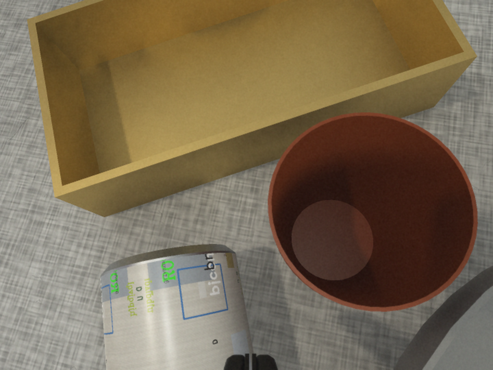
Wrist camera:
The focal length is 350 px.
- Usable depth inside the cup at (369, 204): 9 centimeters
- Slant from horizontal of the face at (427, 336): 86°
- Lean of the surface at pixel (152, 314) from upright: 89°
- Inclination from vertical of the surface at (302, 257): 90°
